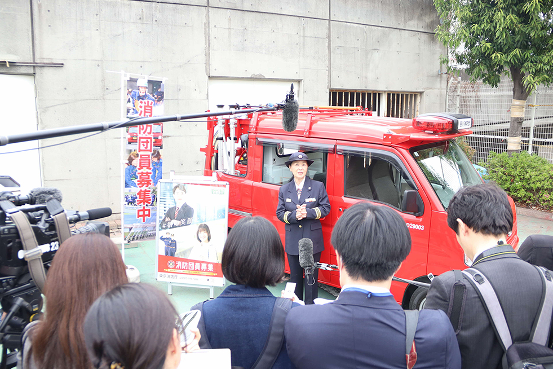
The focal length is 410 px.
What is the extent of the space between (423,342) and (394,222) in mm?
470

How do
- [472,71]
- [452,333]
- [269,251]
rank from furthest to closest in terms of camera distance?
[472,71] > [269,251] > [452,333]

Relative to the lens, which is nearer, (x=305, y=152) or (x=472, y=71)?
(x=305, y=152)

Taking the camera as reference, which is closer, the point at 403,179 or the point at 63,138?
the point at 403,179

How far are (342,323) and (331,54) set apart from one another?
9251mm

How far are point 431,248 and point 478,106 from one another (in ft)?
30.0

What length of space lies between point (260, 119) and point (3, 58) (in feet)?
15.7

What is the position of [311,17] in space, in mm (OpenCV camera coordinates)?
(813, -3889, 9627)

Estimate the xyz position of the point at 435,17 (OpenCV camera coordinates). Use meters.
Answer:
(4.46, -4.69, 11.59)

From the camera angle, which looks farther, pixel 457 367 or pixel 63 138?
pixel 63 138

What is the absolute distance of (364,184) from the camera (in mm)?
4351

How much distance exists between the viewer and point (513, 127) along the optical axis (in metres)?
9.12

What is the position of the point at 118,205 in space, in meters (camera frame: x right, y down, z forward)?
(-3.10, 0.40, 8.12)

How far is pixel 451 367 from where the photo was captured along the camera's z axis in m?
1.61

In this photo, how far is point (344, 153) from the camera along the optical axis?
439cm

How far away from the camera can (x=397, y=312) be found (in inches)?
62.1

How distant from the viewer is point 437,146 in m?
4.34

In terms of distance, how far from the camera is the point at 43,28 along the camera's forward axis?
7.14m

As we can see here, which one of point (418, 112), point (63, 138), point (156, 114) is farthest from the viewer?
point (418, 112)

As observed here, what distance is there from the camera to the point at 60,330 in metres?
1.65

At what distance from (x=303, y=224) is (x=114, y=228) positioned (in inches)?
188

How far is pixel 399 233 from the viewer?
1711 mm

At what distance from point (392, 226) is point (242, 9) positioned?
819 centimetres
